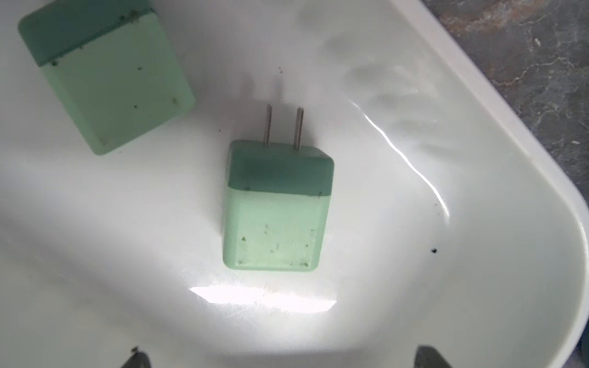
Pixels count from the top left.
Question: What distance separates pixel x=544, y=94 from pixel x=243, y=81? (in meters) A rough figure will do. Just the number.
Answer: 0.15

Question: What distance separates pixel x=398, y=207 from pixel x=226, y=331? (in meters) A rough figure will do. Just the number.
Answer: 0.10

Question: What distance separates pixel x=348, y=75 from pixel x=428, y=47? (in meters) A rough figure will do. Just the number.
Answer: 0.06

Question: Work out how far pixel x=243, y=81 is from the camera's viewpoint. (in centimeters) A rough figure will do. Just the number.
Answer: 15

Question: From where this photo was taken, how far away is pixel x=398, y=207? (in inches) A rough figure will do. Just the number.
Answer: 7

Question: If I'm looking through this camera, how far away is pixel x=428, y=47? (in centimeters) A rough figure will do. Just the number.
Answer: 10

